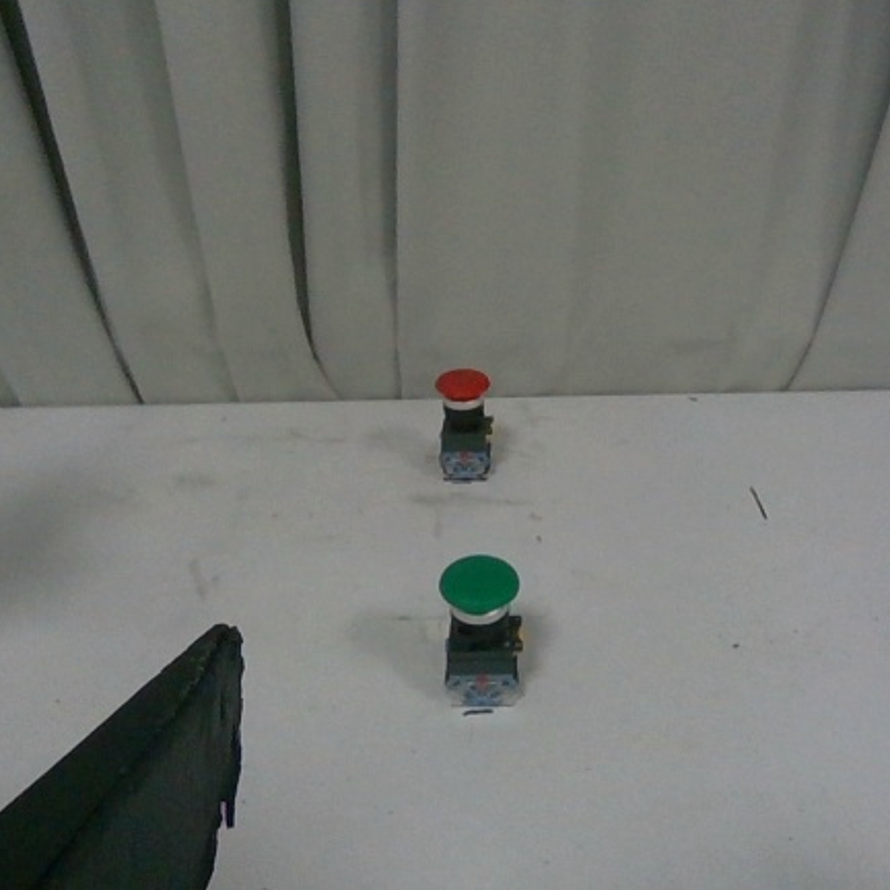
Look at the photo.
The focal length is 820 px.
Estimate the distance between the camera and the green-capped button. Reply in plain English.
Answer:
About 39.1cm.
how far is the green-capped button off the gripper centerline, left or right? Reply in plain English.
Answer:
0.8cm to the left or so.
